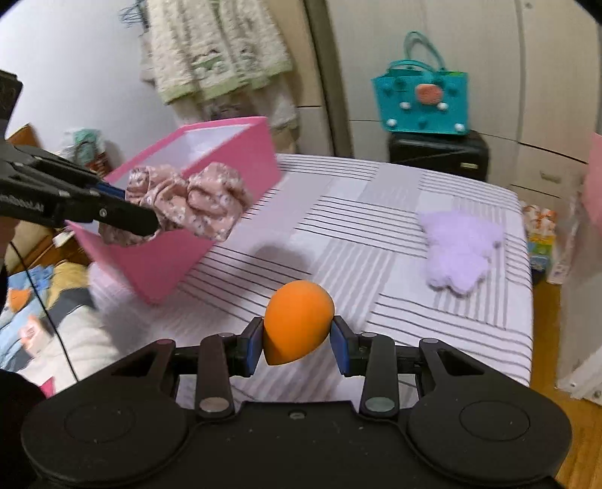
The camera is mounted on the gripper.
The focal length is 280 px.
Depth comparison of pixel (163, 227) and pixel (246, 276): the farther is pixel (246, 276).
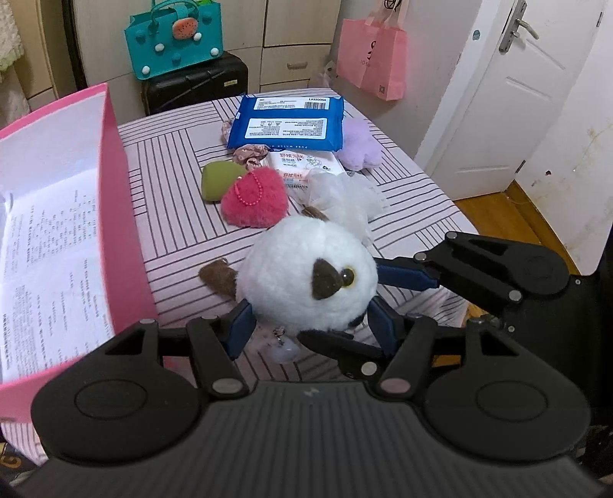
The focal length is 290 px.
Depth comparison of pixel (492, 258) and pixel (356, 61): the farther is pixel (356, 61).
